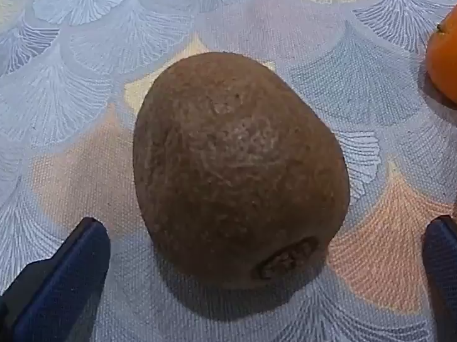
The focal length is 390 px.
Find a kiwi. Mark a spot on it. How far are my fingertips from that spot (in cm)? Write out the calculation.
Where the fingertips would meet: pixel (264, 216), depth ≈ 13.1 cm
Kiwi: pixel (241, 176), depth ≈ 7.0 cm
Forward = object depth - fingertip depth = 7.0 - 13.1 = -6.1 cm
Right of the fingertips ≈ -0.4 cm
Down from the fingertips ≈ -2.4 cm
Total distance = sqrt(forward^2 + right^2 + down^2) = sqrt((-6.1)^2 + (-0.4)^2 + (-2.4)^2) = 6.6 cm
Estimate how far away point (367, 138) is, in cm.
13.0
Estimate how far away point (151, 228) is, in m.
0.079
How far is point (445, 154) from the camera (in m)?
0.126
